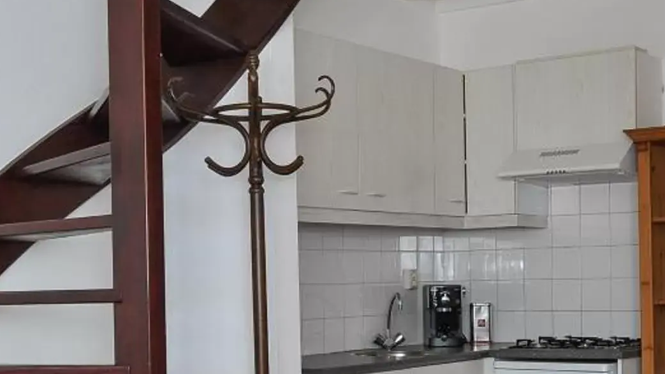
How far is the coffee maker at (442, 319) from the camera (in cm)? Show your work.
Edge pixels: (444, 283), (444, 348)
Real size ≈ 32.7 cm
Size in pixels = 348 - 283 = 65 px
Focal length ≈ 1190 px
Distance = focal length × real size / size in pixels = 1190 × 32.7 / 65 = 598.7 cm
